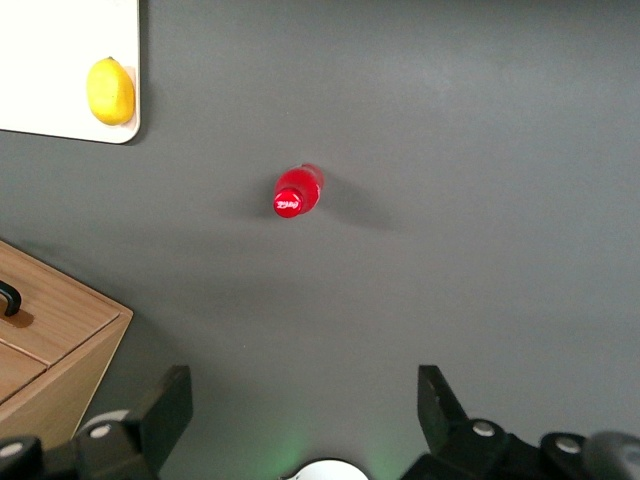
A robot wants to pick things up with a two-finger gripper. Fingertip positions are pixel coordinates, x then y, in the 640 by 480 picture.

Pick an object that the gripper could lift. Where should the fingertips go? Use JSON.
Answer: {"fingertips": [[91, 117], [146, 95]]}

